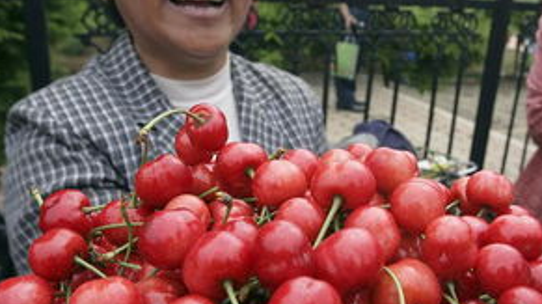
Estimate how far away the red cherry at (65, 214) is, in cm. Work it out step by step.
Edge pixels: (38, 219), (91, 219)
Actual span ~ 2.6 cm
Apparent span = 91 - 38 = 53 px
Focal length ~ 450 px
Distance = focal length * actual span / apparent span = 450 * 2.6 / 53 = 22.1 cm
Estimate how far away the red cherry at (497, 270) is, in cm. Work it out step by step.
Edge pixels: (473, 271), (529, 271)
Actual span ~ 2.4 cm
Apparent span = 529 - 473 = 56 px
Distance = focal length * actual span / apparent span = 450 * 2.4 / 56 = 19.3 cm
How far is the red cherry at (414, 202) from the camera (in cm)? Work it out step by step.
Edge pixels: (396, 222), (439, 186)
Actual span ~ 2.5 cm
Apparent span = sqrt((439 - 396)**2 + (222 - 186)**2) = 56 px
Distance = focal length * actual span / apparent span = 450 * 2.5 / 56 = 20.1 cm
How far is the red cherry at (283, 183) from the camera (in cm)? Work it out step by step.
Edge pixels: (251, 183), (307, 183)
Actual span ~ 2.6 cm
Apparent span = 307 - 251 = 56 px
Distance = focal length * actual span / apparent span = 450 * 2.6 / 56 = 20.9 cm
